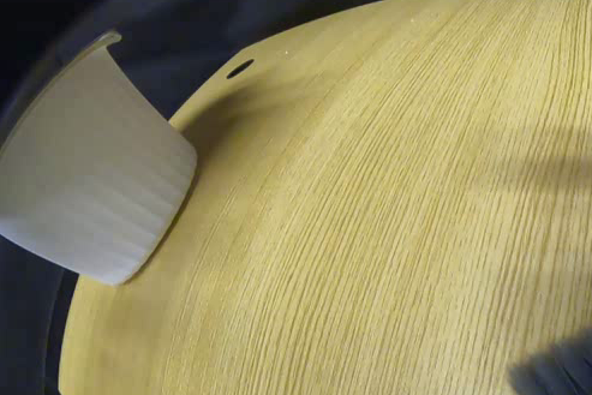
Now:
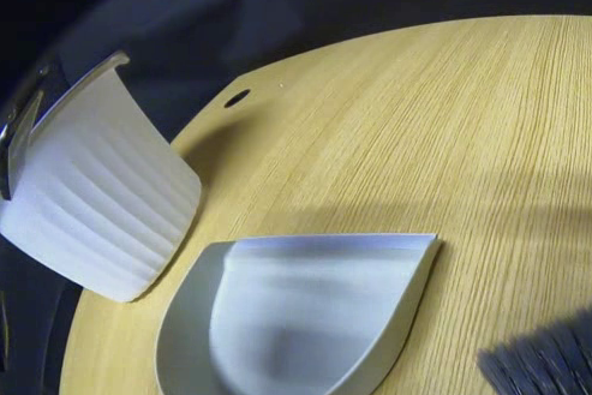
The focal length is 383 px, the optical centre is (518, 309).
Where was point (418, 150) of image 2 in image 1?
[436, 108]
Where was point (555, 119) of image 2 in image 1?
out of view
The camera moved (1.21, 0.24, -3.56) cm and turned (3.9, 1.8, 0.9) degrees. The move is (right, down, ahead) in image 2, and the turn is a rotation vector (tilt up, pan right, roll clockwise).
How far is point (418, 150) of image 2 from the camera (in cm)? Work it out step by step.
In image 1: (436, 108)
Lens distortion: too large to triangulate
Depth ≈ 24.8 cm
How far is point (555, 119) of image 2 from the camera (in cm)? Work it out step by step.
In image 1: out of view, so can't triangulate
Depth ≈ 24.7 cm
